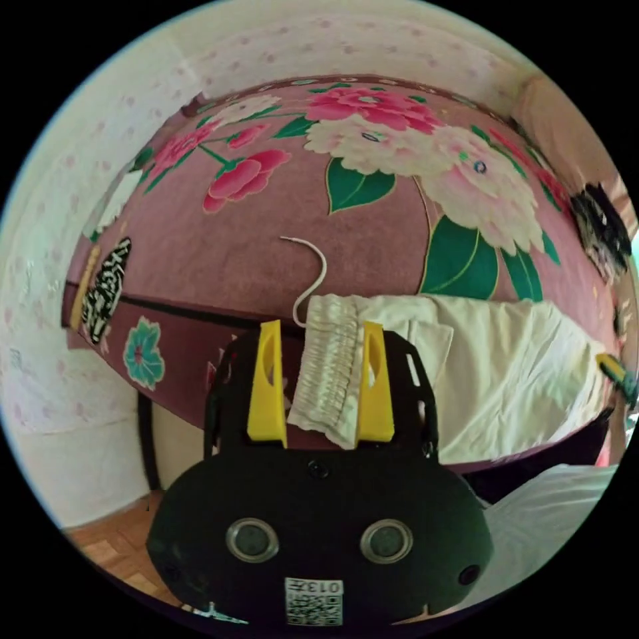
Less than 40 centimetres between the lens and the spot at (365, 265)?
yes
Quick one: the spot at (331, 200) or the spot at (483, 319), which is farther out from the camera?
the spot at (331, 200)
how far apart the spot at (261, 186) and the spot at (162, 349)
39.2 centimetres
So which is further, the spot at (472, 424) or the spot at (261, 186)?
the spot at (261, 186)
Give the 3D distance separating the spot at (483, 319) and the spot at (365, 265).
18.9 centimetres
How far back from the lens is the spot at (162, 349)?
28.7 centimetres
Does the spot at (215, 277) lie beyond 40 centimetres of the camera?
no
